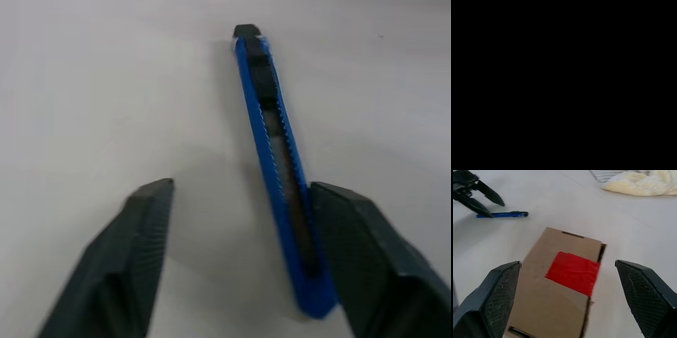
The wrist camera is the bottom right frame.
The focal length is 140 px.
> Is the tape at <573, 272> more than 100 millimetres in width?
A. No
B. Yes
A.
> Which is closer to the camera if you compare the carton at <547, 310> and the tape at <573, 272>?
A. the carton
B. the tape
A.
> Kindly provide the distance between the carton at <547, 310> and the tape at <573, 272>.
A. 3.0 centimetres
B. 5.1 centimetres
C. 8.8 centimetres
B.
